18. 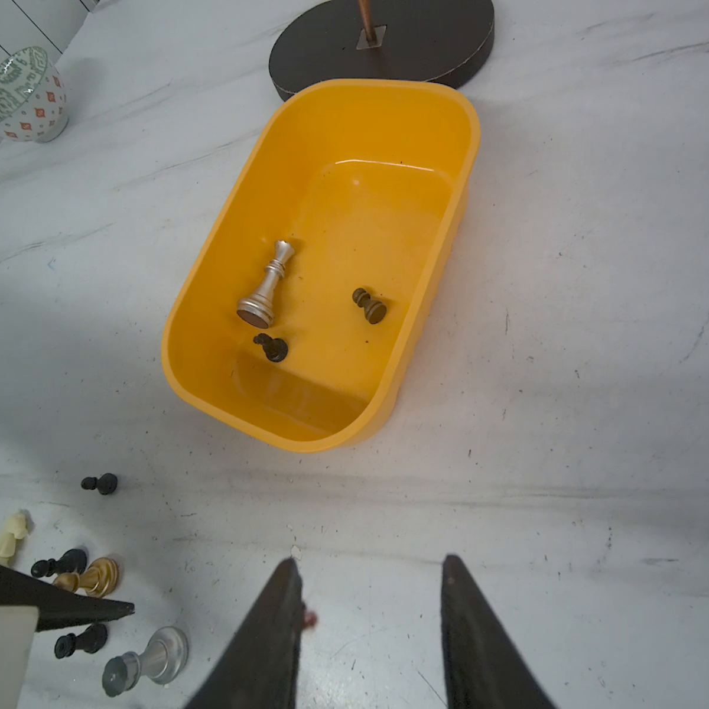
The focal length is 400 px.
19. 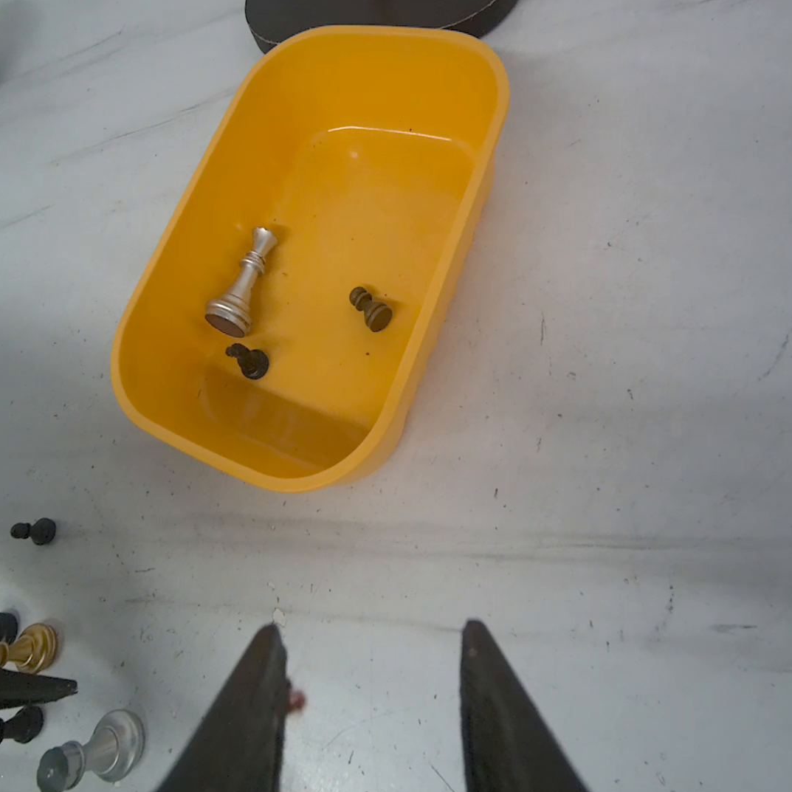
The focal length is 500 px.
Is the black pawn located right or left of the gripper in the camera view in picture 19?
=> left
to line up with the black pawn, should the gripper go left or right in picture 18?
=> left
